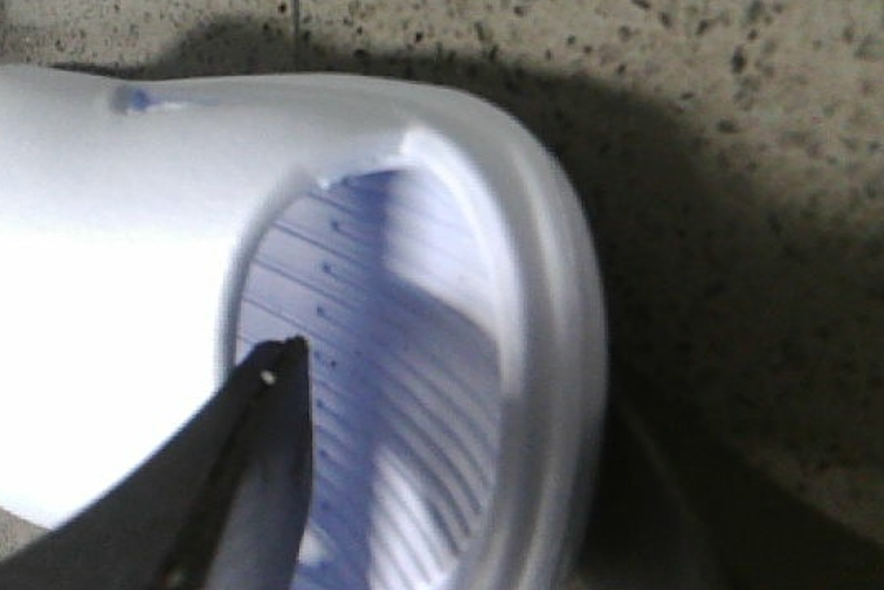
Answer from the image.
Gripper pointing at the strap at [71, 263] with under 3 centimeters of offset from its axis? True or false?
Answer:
False
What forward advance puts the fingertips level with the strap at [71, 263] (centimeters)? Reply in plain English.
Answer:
Still 2.9 centimeters.
